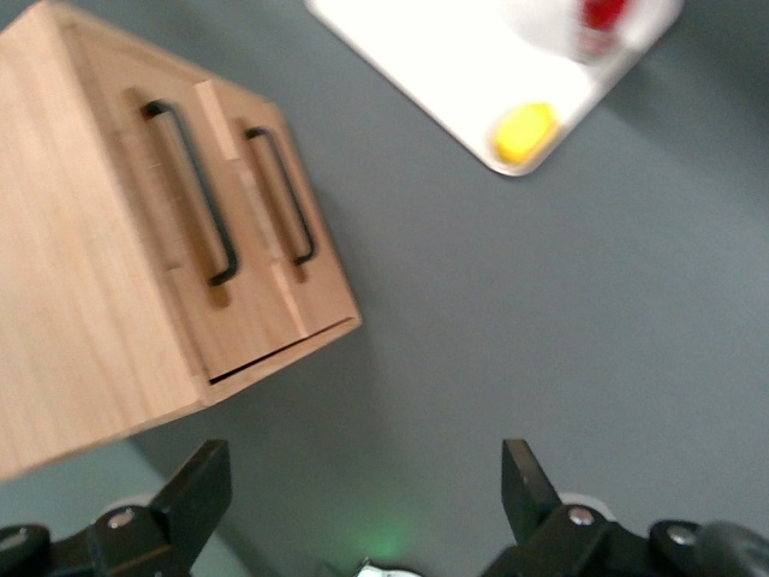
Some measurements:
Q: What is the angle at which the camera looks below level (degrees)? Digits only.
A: 70
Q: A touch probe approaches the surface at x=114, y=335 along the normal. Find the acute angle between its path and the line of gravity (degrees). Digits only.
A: 1
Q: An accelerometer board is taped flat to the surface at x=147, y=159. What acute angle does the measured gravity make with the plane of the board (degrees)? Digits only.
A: 3
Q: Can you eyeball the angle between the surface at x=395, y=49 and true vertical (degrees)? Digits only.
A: 89
